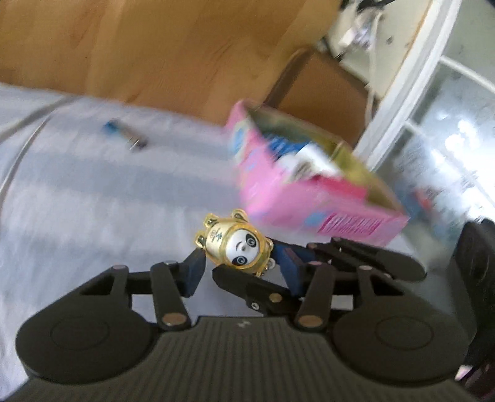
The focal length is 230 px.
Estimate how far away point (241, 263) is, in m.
0.132
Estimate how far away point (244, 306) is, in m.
0.172
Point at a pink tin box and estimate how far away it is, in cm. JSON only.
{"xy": [303, 204], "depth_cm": 25.3}
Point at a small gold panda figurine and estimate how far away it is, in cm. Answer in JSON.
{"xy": [231, 242], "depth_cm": 13.3}
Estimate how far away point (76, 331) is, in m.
0.045
